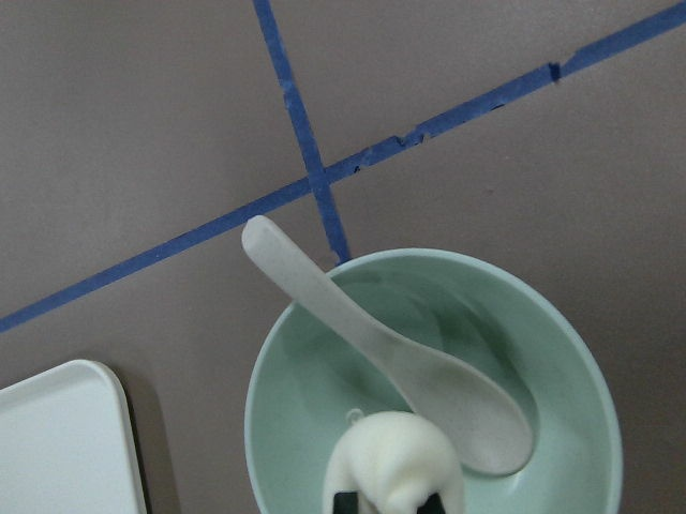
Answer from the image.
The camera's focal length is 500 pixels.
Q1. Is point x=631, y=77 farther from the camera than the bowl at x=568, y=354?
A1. yes

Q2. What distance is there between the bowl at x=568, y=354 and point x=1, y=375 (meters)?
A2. Close to 0.366 m.

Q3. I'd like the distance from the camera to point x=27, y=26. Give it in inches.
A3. Somewhere near 15.2 in.

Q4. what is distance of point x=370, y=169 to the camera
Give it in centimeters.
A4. Estimated at 26.1 cm.

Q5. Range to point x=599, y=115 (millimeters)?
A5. 222 mm from the camera.

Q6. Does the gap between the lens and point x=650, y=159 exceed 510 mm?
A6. no

